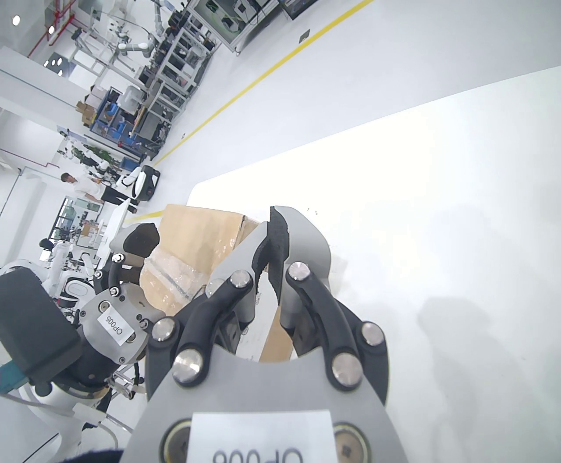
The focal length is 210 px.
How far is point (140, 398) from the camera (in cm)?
180.3
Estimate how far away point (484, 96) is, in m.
0.226
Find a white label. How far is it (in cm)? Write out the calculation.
Location: (291, 436)
Edges: (189, 436), (333, 436)
Span in pixels = 333 - 189 = 144 px
Physical span ≈ 3.4 cm
Depth = focal length * physical span / span in pixels = 210 * 3.4 / 144 = 5.0 cm
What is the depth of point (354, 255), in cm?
29.3
